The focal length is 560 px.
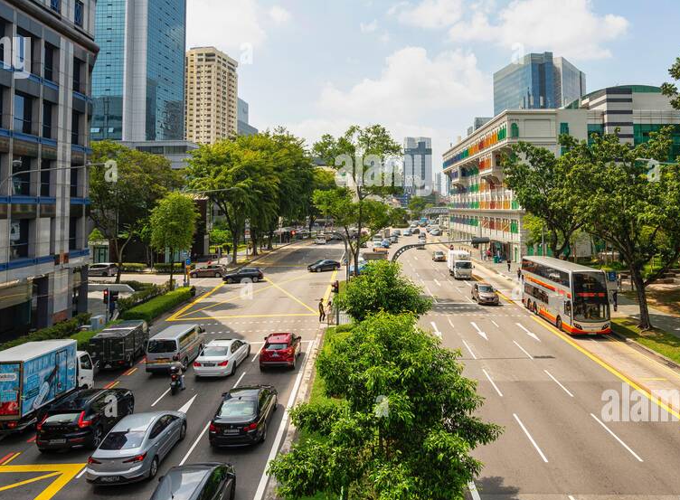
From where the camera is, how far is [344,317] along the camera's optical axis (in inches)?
1615

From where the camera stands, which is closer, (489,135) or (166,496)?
(166,496)

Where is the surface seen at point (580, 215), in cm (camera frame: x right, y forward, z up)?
(1555, 3470, 224)

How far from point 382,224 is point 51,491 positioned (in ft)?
139

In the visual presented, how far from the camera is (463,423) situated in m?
11.3

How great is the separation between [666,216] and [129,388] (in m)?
29.1

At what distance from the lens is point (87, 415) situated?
2043 centimetres

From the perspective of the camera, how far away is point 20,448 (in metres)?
20.8

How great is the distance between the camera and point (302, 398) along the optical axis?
24631 millimetres

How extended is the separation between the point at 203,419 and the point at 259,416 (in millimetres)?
3706

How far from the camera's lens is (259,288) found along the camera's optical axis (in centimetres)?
5539

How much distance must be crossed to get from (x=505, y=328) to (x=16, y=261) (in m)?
30.8

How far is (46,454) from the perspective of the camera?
20063mm

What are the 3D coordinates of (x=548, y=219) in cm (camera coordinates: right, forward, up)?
(1847, 4784, 275)

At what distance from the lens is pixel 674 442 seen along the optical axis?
18.6 m

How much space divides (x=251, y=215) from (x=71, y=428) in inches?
2001

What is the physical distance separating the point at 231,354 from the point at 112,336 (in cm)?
659

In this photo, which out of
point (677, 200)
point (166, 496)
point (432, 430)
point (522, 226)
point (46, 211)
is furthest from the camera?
point (522, 226)

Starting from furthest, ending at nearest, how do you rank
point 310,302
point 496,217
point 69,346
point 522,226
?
point 496,217
point 522,226
point 310,302
point 69,346

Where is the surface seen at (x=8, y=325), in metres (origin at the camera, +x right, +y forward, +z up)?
(-20.73, 37.38, -4.66)

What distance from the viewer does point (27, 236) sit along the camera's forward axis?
120ft

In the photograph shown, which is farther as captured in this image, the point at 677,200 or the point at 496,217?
the point at 496,217
